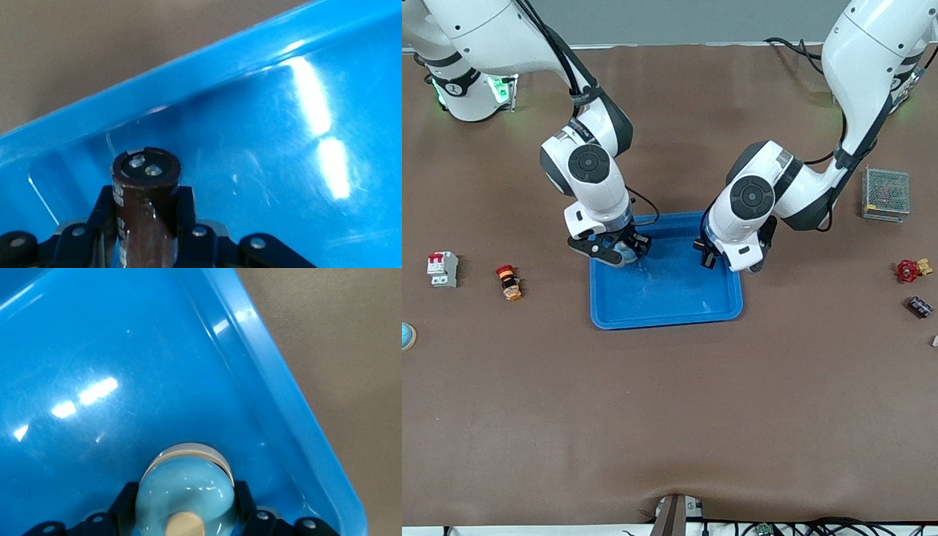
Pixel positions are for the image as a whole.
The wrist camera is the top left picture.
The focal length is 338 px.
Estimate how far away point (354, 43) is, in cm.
13.8
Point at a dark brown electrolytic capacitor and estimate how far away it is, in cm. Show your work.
Pixel: (146, 226)
Endpoints: (117, 223), (177, 218)
Apparent size = √((177 − 117)² + (223 − 218)²) = 60 px
Physical size ≈ 2.4 cm
Depth = focal length × physical size ÷ apparent size = 338 × 2.4 ÷ 60 = 13.5 cm
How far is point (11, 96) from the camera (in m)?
0.17
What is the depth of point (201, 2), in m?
0.15
